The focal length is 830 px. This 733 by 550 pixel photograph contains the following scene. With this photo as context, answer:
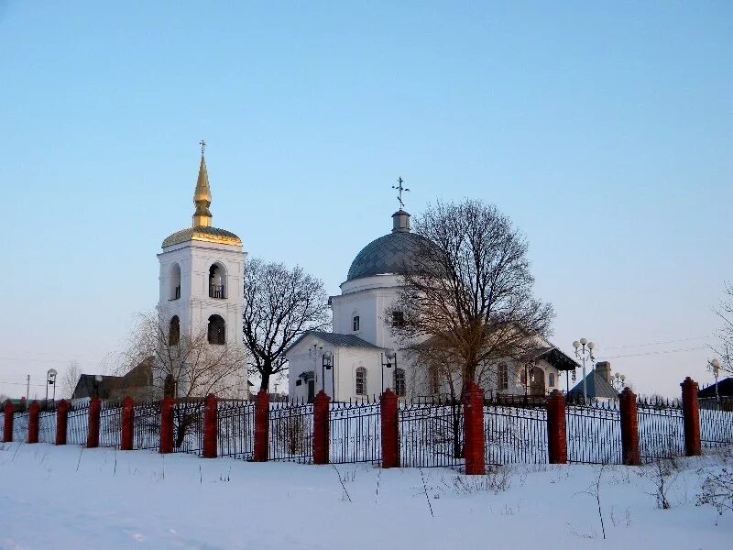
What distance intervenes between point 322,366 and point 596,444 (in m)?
22.2

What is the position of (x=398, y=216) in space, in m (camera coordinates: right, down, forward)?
(1.82, -3.36, 48.00)

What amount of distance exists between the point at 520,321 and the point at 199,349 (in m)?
13.3

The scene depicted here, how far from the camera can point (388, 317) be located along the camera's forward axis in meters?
43.3

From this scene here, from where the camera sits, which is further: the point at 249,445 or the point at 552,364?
the point at 552,364

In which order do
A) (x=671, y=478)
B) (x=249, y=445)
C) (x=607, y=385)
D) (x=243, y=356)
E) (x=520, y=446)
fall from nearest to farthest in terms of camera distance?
(x=671, y=478) < (x=520, y=446) < (x=249, y=445) < (x=243, y=356) < (x=607, y=385)

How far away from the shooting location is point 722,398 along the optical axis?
126 feet

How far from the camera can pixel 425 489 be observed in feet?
43.8

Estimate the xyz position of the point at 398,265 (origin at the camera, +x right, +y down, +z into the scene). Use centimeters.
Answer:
(165, -50, 4350)

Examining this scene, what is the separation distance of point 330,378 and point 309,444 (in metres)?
23.1

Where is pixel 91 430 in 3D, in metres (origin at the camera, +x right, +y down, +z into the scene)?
(-9.02, 5.09, 27.23)

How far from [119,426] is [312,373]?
15.9m

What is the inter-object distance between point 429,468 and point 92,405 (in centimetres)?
1467

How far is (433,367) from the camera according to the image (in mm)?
36250

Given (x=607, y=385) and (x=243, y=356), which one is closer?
(x=243, y=356)

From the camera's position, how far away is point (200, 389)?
1602 inches

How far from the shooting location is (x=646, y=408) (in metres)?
20.7

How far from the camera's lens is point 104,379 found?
7025cm

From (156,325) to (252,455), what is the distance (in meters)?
17.3

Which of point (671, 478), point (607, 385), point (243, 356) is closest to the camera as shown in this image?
point (671, 478)

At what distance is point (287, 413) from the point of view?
72.7 ft

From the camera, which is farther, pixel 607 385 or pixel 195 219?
pixel 607 385

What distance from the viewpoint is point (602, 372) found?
5712cm
